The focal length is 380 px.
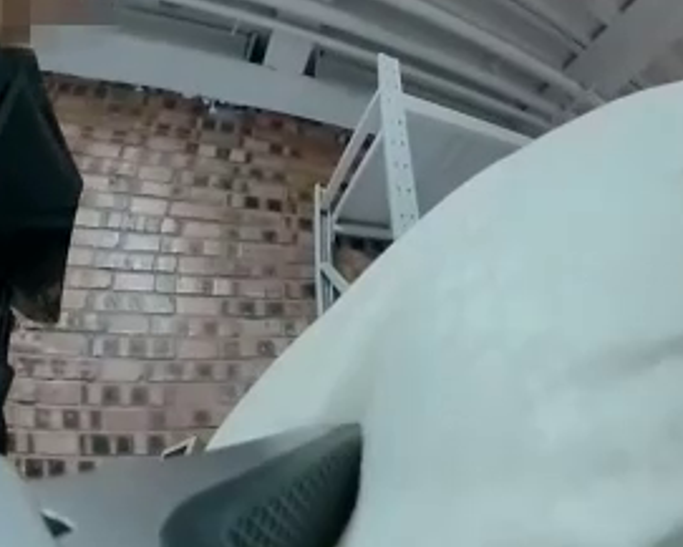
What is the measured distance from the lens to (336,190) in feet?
4.184

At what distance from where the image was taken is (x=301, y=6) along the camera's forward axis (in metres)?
1.328

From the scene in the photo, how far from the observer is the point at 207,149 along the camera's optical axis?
1.402 m

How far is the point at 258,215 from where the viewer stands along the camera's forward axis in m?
1.357

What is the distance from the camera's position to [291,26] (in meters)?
1.417

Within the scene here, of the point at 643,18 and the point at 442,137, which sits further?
the point at 643,18

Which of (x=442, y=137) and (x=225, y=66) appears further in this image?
(x=225, y=66)

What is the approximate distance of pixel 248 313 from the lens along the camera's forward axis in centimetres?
121.4

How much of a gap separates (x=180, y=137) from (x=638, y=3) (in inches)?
89.27

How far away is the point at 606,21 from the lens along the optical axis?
150.1 cm

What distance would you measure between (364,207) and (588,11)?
1701 millimetres

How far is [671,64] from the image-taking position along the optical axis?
5.382ft

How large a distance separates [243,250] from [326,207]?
0.987 ft

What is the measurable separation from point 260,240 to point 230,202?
0.166 metres

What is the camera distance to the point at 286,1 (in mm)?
1309

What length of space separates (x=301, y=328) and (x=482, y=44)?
52.90 inches

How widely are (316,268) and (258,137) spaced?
0.578 meters

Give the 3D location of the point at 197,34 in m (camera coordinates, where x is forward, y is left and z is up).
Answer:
(1.865, 0.817, 1.150)

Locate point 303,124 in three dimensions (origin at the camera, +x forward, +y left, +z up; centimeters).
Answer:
(158.2, 17.9, 59.4)

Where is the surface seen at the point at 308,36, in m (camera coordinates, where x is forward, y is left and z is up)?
(1.447, 0.194, 0.918)
